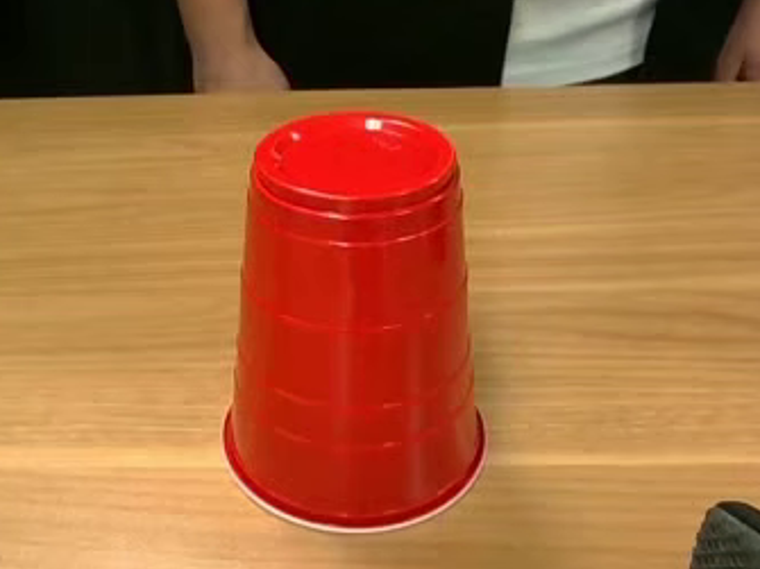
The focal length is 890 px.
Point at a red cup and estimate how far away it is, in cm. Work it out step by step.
Position in the image: (355, 429)
Edge pixels: (355, 114), (355, 529)
Size in the image = 529 − 114 = 415 px
True size ≈ 13.5 cm
Distance = focal length × true size / size in the image = 890 × 13.5 / 415 = 29.0 cm
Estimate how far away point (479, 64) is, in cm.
64.9
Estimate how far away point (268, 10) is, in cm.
65.4
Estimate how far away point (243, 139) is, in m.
0.557
